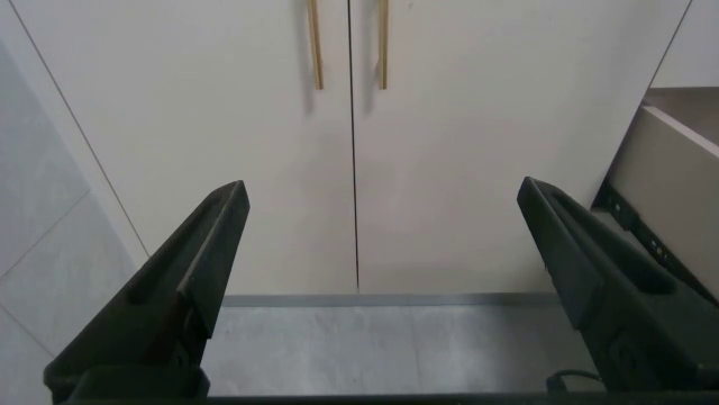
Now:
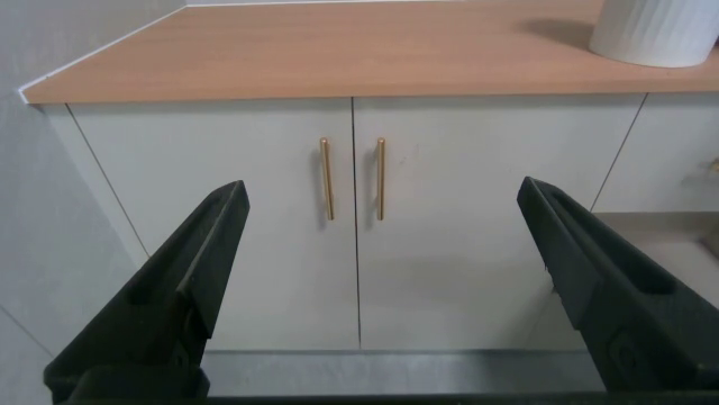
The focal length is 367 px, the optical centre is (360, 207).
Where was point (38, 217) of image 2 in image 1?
out of view
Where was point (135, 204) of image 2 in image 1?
[74, 74]
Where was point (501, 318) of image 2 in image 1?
[525, 250]
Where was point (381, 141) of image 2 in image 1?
out of view
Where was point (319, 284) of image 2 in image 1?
[308, 197]
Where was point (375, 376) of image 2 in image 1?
[375, 328]
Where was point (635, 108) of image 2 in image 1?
out of view
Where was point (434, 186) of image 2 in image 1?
[450, 43]
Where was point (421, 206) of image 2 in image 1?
[434, 76]
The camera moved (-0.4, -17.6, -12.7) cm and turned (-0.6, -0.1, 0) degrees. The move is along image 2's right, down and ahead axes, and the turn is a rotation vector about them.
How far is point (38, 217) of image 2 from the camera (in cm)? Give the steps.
In image 1: out of view, so can't triangulate
Depth ≈ 50.1 cm
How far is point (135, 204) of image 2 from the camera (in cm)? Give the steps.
In image 1: (74, 74)
Lens distortion: small
With the camera's turn undone = (74, 74) rotated by (0.6, 0.1, 0) degrees = (74, 70)
Shift in y = 70 - 204 = -134 px
Pixels from centre = 70 - 207 = -137 px
Depth = (focal length · move down - pixels from centre · move ahead) / shift = (367 · (-17.6) - (-137) · (-12.7)) / (-134) = (-6459.2 - 1739.9) / (-134) = -8199.1 / (-134) = 61.2 cm
